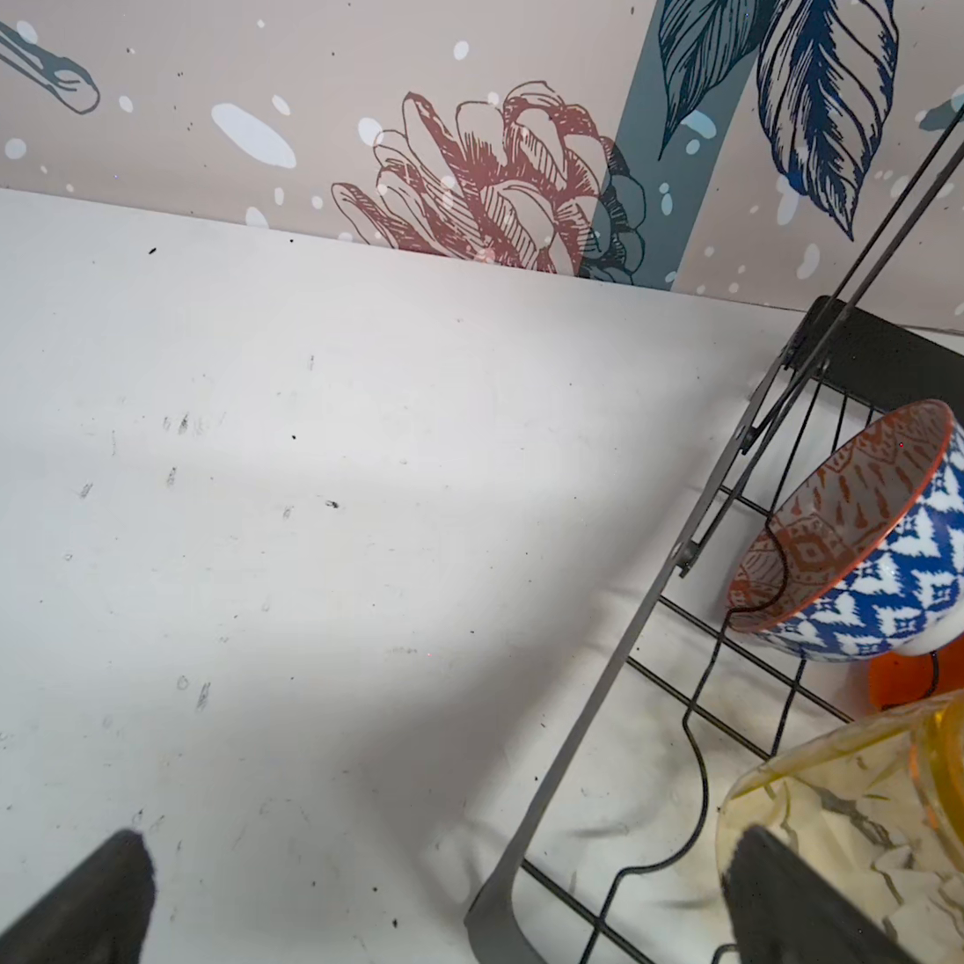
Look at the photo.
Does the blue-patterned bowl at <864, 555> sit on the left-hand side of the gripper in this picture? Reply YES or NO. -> NO.
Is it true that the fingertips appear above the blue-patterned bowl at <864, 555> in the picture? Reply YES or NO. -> NO.
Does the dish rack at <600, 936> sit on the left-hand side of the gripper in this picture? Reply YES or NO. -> NO.
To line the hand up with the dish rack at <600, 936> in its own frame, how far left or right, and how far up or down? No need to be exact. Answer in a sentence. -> The alignment correction needed for the dish rack at <600, 936> in the gripper frame is 0.06 m to the right and 0.13 m down.
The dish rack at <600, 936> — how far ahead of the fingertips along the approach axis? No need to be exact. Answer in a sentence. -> In the pointing direction, the distance still to close between the jaws and the dish rack at <600, 936> is 0.06 m.
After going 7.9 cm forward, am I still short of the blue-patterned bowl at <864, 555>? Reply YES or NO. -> YES.
